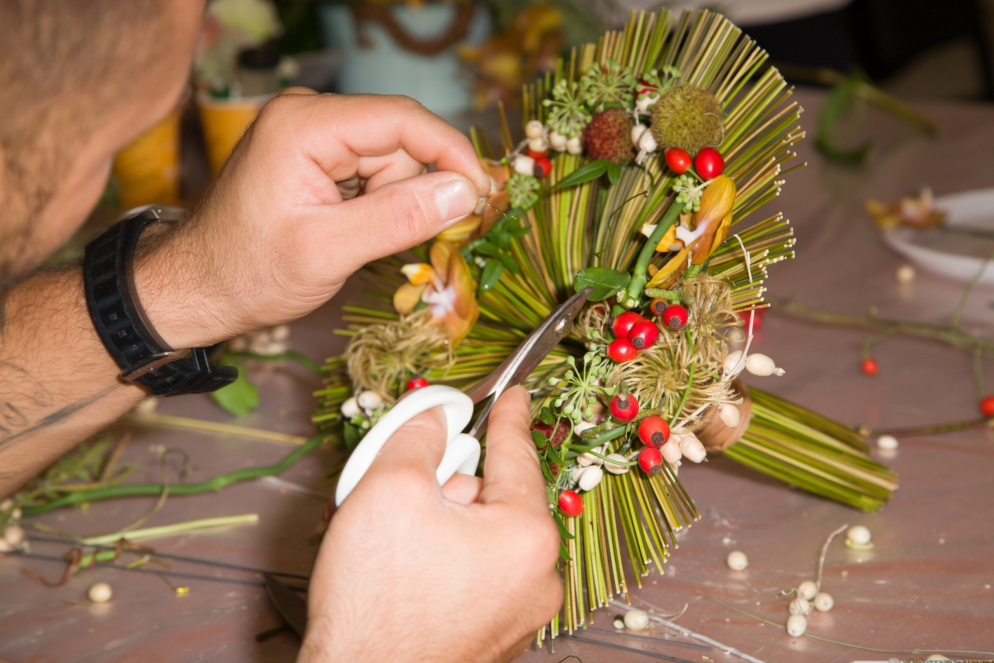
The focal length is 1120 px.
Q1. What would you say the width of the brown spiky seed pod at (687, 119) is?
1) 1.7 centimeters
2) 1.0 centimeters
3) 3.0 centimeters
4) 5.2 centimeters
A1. 3

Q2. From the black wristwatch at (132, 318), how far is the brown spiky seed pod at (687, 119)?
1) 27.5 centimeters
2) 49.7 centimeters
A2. 1

